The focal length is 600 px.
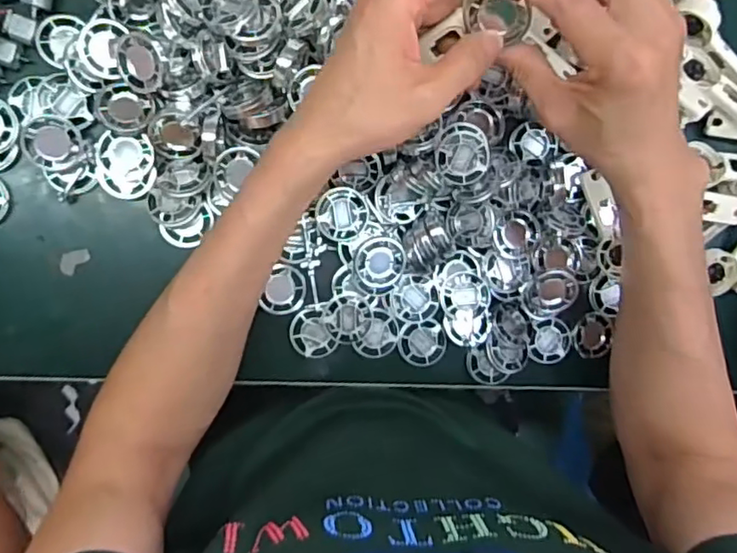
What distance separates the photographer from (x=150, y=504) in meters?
0.36

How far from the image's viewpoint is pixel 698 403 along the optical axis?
410 millimetres

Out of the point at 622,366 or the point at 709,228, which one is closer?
the point at 622,366

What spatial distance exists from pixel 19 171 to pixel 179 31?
0.16 meters

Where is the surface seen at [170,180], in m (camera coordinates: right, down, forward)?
(-0.146, -0.071, 0.443)

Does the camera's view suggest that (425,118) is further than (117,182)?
No

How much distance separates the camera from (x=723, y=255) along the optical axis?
0.51m

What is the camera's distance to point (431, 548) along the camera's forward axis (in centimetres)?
32.1

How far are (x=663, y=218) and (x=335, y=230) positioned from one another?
225 millimetres

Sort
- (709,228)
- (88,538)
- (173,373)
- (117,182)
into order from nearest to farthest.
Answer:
(88,538) < (173,373) < (117,182) < (709,228)

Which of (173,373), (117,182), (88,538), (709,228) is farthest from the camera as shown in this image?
(709,228)

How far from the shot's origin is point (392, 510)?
1.189 ft

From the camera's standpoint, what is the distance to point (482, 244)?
48.5 centimetres

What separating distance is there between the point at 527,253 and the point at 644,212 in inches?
4.67

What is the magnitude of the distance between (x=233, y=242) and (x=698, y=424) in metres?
0.34

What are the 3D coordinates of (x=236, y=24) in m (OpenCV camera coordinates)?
(-0.091, -0.173, 0.413)

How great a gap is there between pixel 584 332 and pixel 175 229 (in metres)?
0.35

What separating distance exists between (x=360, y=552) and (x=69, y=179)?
0.33m

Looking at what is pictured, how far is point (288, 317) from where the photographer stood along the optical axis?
0.48 meters

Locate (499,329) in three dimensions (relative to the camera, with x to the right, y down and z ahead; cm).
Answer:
(10.7, 4.3, 49.0)

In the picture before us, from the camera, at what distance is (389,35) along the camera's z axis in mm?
334

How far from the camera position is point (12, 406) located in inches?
24.42

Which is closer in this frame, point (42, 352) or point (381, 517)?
point (381, 517)
